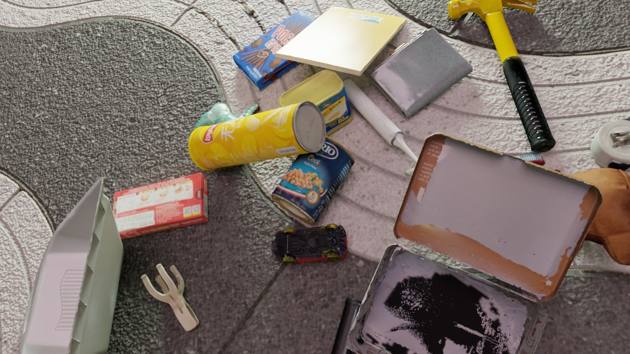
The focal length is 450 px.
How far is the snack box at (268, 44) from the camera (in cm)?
79.9
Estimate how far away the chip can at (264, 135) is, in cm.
65.4
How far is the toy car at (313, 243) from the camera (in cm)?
62.7
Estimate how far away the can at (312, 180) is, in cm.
64.5
